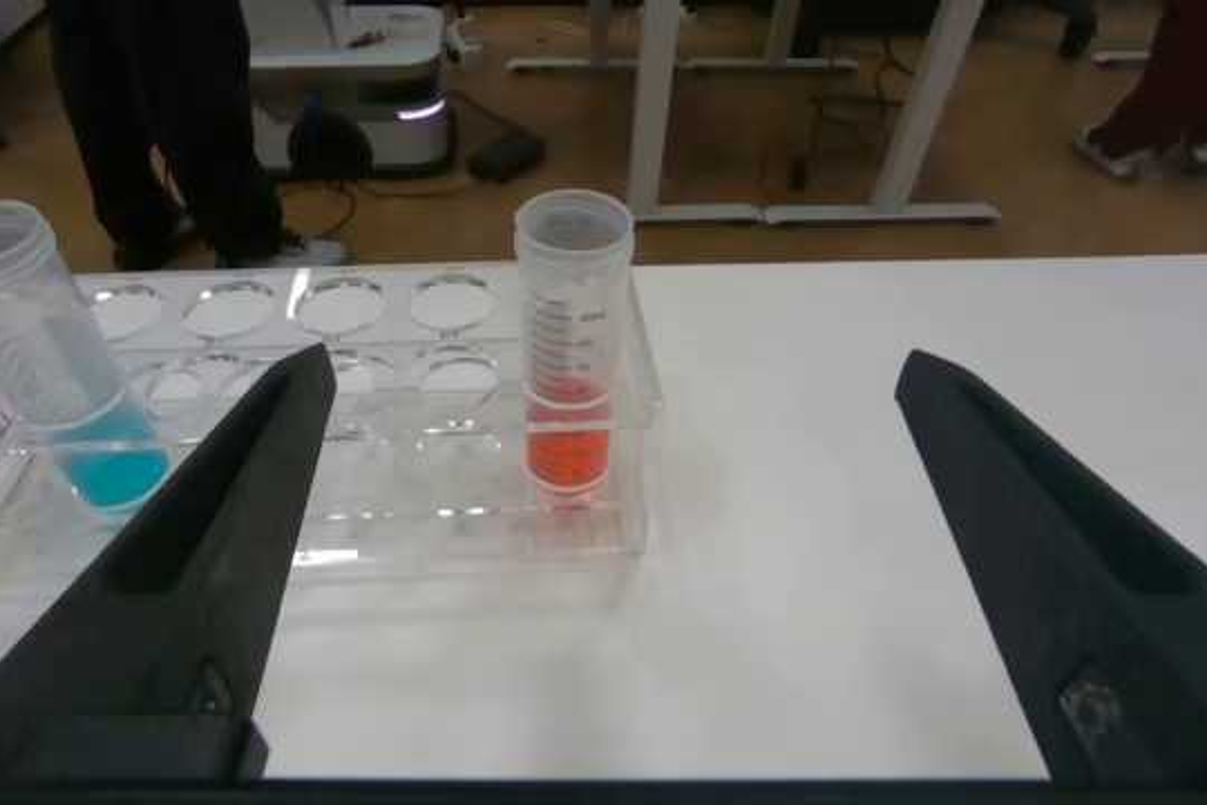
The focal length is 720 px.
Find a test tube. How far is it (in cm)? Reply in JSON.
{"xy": [575, 294], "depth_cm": 17.7}
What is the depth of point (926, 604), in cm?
24.1
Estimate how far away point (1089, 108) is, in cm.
225.2
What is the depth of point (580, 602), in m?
0.240
